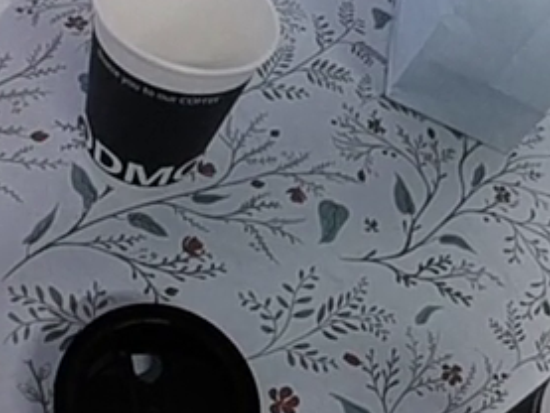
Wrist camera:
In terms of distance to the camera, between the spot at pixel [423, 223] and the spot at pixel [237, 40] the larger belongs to the spot at pixel [423, 223].
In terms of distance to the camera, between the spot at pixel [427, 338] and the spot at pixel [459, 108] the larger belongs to the spot at pixel [459, 108].
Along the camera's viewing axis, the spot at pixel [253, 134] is 41.6 centimetres out.
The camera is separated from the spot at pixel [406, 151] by 45.9 centimetres.
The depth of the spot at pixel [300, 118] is 44.0 centimetres.
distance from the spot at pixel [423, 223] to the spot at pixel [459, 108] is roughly 10.5 centimetres
